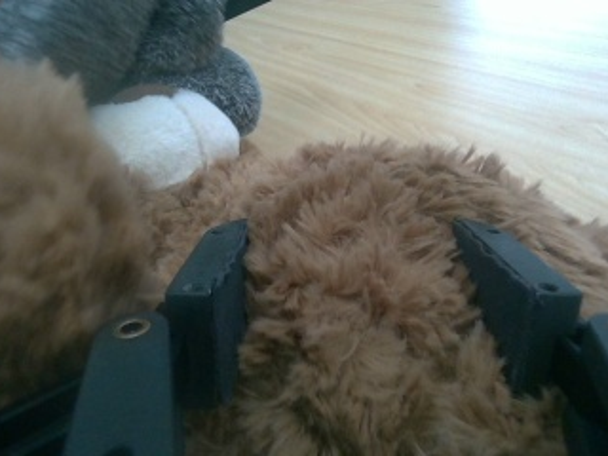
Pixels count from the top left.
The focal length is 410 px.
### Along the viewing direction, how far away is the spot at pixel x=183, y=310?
0.072 metres

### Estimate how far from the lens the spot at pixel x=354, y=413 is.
0.073 metres

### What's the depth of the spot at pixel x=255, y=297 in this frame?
0.090 metres

